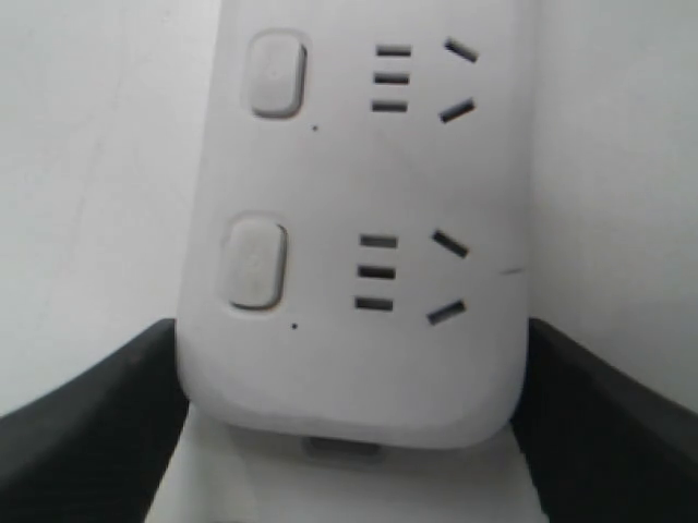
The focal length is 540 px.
### Tell me how far it is between the point at (x=139, y=264) and the point at (x=217, y=308). Use millimetres.
48 mm

### Estimate how far the point at (x=241, y=380) lies from the point at (x=590, y=454) in the physical scene. Use millimetres.
63 mm

### Depth ordering question: the point at (x=339, y=214) in front of the point at (x=139, y=264) relative to the camera?
yes

### How far apart, point to point, are the point at (x=339, y=214) and the point at (x=573, y=484)? Use millimetres.
65 mm

### What's the camera depth reading for the point at (x=590, y=454)? Use millimetres.
91 mm

### What's the depth to the point at (x=217, y=308)? Use millimetres.
108 mm

### What is the distance between the camera and the point at (x=241, y=380)? Use millimetres.
104 mm

